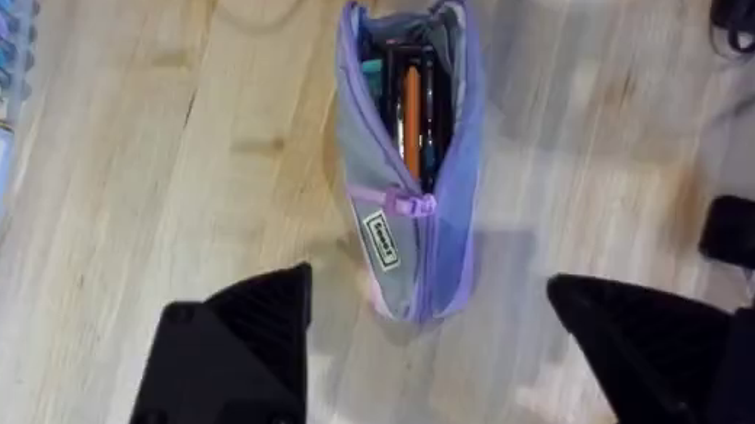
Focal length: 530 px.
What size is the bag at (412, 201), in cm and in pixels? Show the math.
Physical size ≈ 22.1 cm
Opposite edges: (408, 13), (415, 321)
Size in pixels = √((415 − 408)² + (321 − 13)²) = 308 px
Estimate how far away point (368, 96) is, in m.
0.330
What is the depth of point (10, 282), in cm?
46.9
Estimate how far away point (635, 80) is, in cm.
39.9
